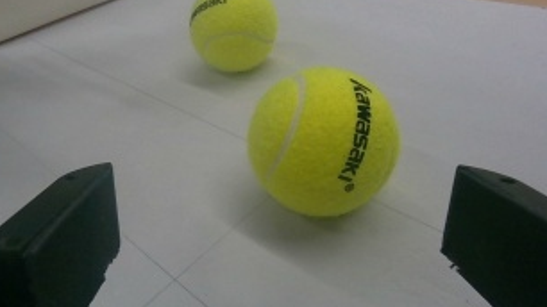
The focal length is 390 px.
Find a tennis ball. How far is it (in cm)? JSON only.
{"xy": [322, 134], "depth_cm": 14.9}
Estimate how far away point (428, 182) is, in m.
0.198
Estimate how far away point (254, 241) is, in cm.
18.0
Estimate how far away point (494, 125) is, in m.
0.228
